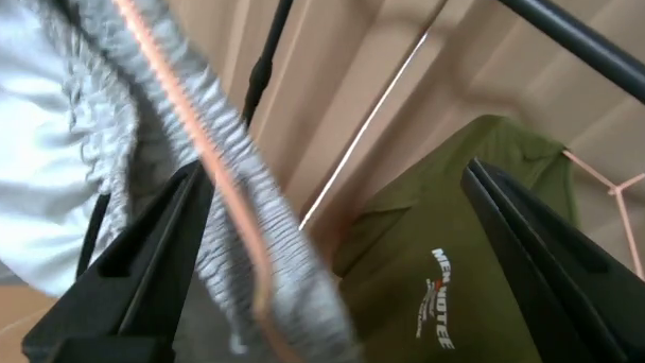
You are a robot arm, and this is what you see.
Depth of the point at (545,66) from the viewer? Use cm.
49.5
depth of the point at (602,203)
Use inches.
21.4
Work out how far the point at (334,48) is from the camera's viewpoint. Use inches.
25.5
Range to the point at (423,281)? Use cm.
48.6
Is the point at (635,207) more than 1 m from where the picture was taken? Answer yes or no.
No.
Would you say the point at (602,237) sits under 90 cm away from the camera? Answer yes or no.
Yes.
